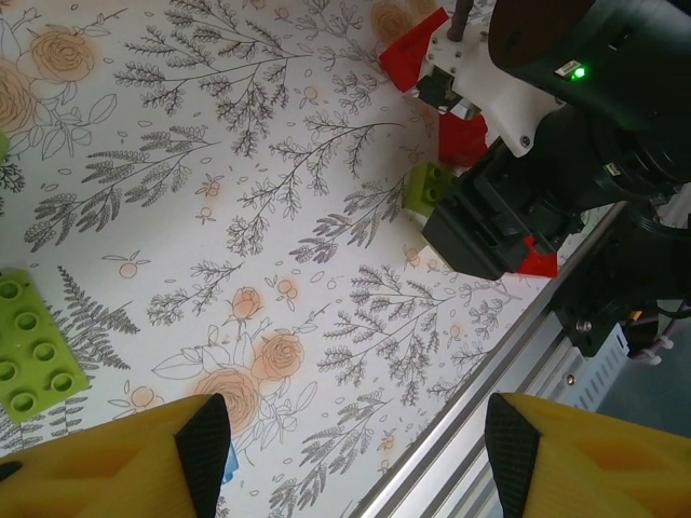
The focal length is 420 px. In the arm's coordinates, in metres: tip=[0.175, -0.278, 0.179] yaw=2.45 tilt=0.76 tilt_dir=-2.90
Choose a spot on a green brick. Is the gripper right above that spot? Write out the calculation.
Green brick: pixel (41, 375)
Going straight down, the gripper lands at: (213, 356)
Gap right in the image: about -0.078 m
Gap up in the image: about -0.004 m
Image right, in the arm's axes = (cos(yaw), sin(yaw)) = (cos(2.45), sin(2.45)) = (-0.770, 0.638)
Image up, in the arm's axes = (-sin(yaw), cos(yaw)) = (-0.638, -0.770)
Move = gap right * image right + gap up * image up = -0.078 * (-0.770, 0.638) + (-0.004) * (-0.638, -0.770) = (0.063, -0.047) m
New position = tip + move = (0.175, -0.278) + (0.063, -0.047) = (0.238, -0.325) m
Length of the move = sqrt(0.063^2 + (-0.047)^2) = 0.079 m
Lined up (within 0.02 m)? 0.079 >= 0.02, so no
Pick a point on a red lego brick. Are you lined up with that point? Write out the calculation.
Red lego brick: pixel (402, 59)
Going straight down, the gripper lands at: (213, 356)
Gap right in the image: about 0.117 m
Gap up in the image: about 0.198 m
Image right, in the arm's axes = (cos(yaw), sin(yaw)) = (cos(2.45), sin(2.45)) = (-0.770, 0.638)
Image up, in the arm's axes = (-sin(yaw), cos(yaw)) = (-0.638, -0.770)
Move = gap right * image right + gap up * image up = 0.117 * (-0.770, 0.638) + 0.198 * (-0.638, -0.770) = (-0.216, -0.078) m
New position = tip + move = (0.175, -0.278) + (-0.216, -0.078) = (-0.041, -0.356) m
Length of the move = sqrt((-0.216)^2 + (-0.078)^2) = 0.230 m
Lined up (within 0.02 m)? 0.230 >= 0.02, so no
